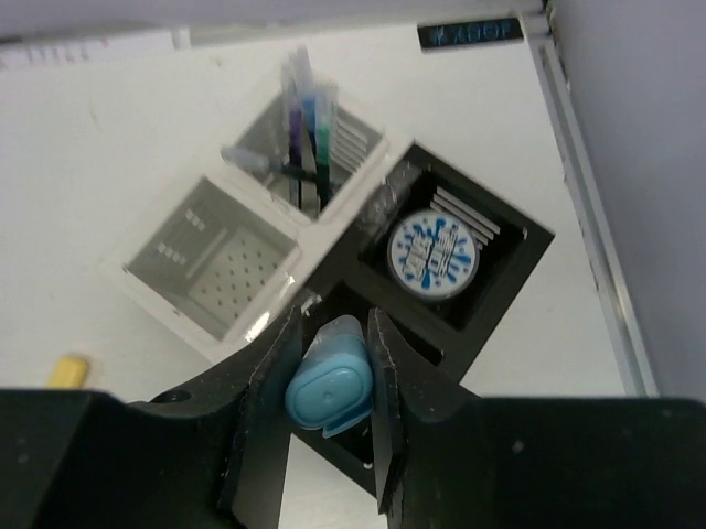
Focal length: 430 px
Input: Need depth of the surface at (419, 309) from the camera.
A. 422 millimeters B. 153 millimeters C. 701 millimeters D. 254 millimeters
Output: D
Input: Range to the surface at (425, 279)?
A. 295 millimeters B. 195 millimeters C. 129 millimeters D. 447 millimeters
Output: A
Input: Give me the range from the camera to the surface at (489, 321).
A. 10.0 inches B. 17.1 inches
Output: A
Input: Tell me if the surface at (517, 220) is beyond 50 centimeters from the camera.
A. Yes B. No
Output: B
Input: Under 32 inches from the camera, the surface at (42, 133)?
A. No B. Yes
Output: B
